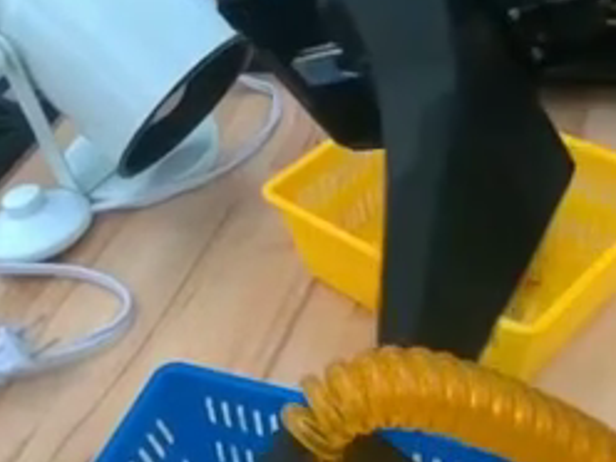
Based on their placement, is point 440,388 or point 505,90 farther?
point 505,90

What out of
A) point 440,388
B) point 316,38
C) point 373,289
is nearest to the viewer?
point 440,388

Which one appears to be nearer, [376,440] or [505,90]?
[376,440]

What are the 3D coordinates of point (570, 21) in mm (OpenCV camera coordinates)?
(47, -37, 152)

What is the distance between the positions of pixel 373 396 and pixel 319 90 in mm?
118

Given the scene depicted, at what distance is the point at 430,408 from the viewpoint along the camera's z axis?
9.4 cm

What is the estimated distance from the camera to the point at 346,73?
7.61 inches

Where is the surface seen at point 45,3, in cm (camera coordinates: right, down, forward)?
(-13.3, -11.4, 41.5)

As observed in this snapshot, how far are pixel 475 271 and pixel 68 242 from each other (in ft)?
1.198

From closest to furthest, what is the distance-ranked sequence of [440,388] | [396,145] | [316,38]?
[440,388]
[396,145]
[316,38]

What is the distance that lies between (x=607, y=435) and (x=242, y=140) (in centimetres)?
44.4

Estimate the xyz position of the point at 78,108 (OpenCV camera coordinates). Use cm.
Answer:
(-12.3, -6.5, 43.3)

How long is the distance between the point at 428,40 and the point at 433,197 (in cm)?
2.8

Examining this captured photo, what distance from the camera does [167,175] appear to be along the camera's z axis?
1.623 ft

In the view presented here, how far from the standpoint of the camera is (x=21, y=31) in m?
0.422

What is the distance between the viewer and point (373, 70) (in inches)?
5.74

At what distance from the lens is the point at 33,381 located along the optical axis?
392 mm

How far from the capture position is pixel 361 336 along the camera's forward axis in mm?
385

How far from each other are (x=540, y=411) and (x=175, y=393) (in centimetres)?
23.1

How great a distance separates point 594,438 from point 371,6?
83mm

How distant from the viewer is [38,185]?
1.544 ft

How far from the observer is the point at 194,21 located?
0.424m

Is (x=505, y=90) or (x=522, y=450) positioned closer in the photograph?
(x=522, y=450)
